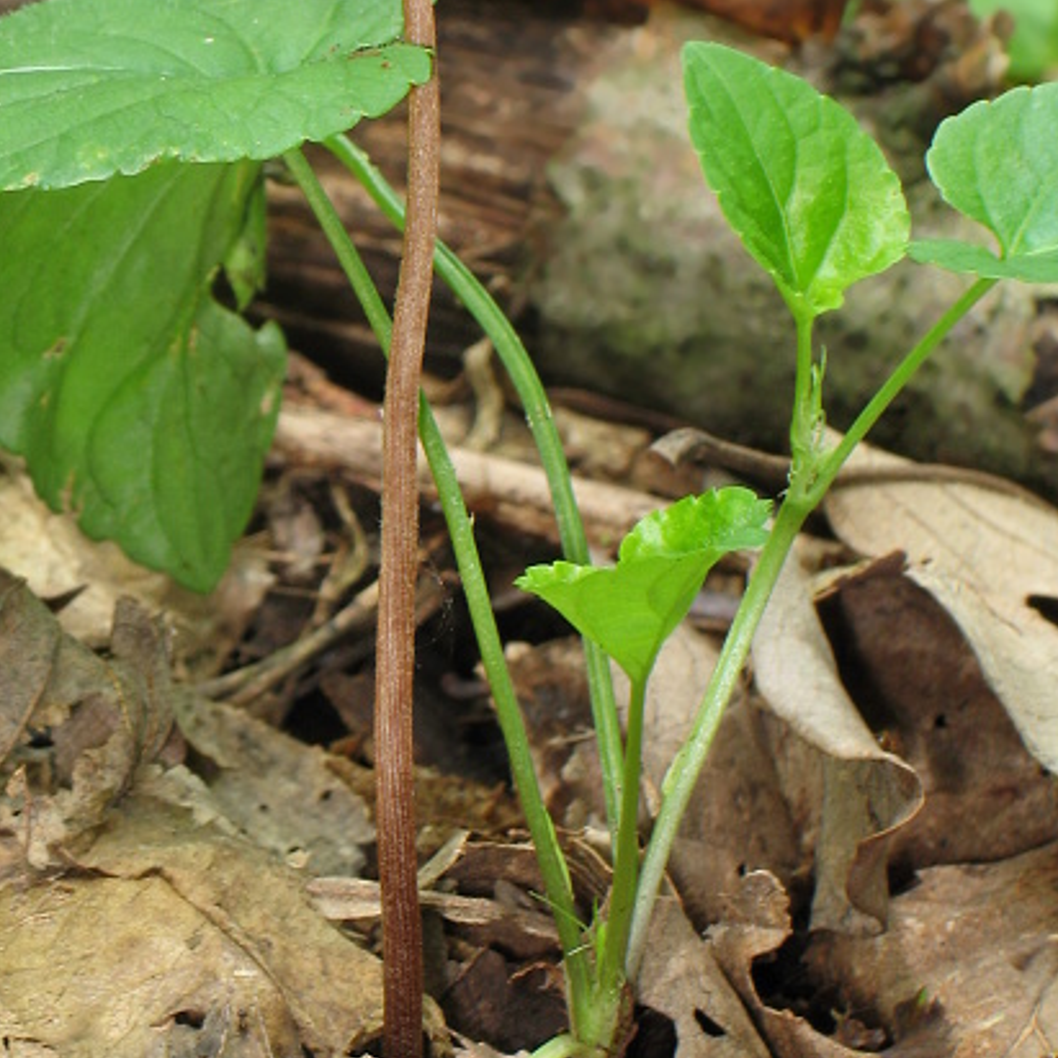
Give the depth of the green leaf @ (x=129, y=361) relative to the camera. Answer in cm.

23.1

